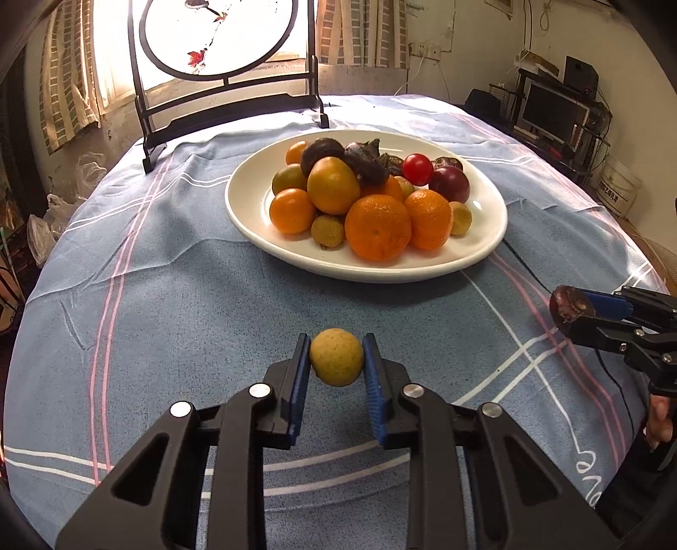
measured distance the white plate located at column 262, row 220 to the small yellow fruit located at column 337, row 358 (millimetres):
144
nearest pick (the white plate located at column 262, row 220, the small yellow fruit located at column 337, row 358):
small yellow fruit
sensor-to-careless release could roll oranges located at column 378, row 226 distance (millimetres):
157
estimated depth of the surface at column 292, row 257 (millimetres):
145
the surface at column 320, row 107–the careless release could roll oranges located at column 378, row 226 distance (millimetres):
401
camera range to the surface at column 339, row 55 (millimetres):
768
